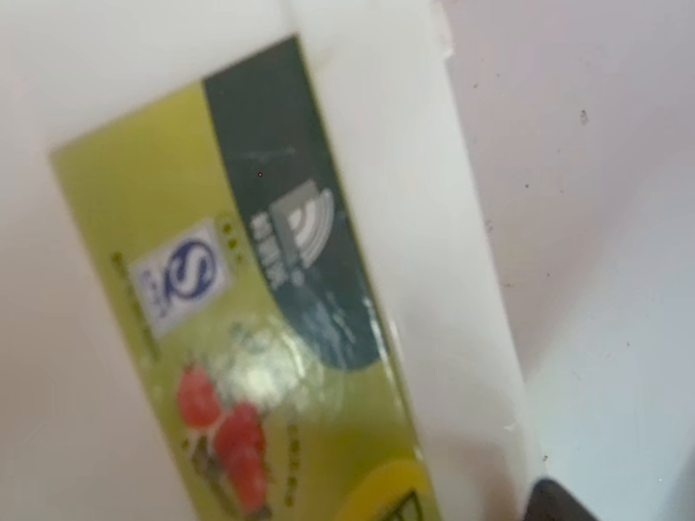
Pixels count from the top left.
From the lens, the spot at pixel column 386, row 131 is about 3.2 in away.
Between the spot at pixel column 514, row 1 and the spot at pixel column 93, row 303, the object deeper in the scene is the spot at pixel column 514, row 1.
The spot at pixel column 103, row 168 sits 2.3 in from the camera.
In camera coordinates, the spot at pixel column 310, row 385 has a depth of 3.1 in.
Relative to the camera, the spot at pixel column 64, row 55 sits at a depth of 2.1 in.
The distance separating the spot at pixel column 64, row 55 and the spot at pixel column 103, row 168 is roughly 0.4 in.
